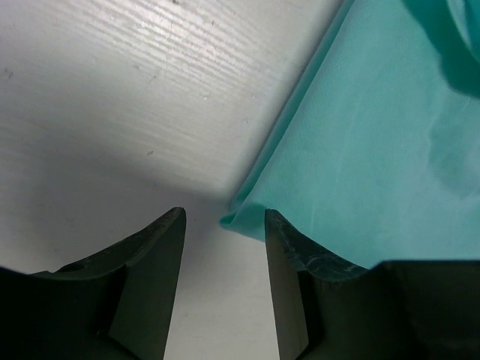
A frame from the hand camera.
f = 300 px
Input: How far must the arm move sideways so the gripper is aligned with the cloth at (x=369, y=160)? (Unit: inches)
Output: 3.8 inches right to line up with the cloth at (x=369, y=160).
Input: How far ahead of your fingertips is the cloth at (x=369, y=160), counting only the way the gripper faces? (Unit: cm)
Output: Approximately 5.7 centimetres.
